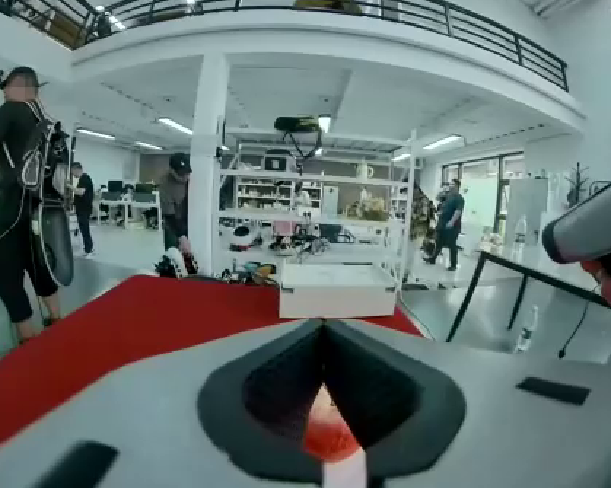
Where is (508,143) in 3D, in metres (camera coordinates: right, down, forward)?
(4.395, -2.044, 3.334)

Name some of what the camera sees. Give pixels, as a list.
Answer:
- person [19,207]
- apple [325,426]

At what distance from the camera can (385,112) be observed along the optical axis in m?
3.415

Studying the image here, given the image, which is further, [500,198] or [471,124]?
[500,198]

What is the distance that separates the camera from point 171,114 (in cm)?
400.3

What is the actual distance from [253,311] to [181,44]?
281.6 cm

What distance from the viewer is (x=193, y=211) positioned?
2.068m

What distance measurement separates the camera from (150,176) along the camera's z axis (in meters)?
5.330

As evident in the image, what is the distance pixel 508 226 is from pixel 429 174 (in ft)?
7.742

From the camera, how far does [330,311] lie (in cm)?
45.8

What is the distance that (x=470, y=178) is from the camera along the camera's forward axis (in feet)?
15.645

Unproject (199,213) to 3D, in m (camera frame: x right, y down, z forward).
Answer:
(-1.060, -0.284, 2.071)

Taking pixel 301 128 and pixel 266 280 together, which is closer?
pixel 301 128

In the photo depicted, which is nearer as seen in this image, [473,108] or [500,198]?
[473,108]

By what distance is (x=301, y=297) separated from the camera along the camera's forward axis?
17.57 inches

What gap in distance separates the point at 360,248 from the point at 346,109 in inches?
101.68

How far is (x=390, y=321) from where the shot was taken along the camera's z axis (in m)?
0.449

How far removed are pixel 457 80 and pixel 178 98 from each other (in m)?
4.373
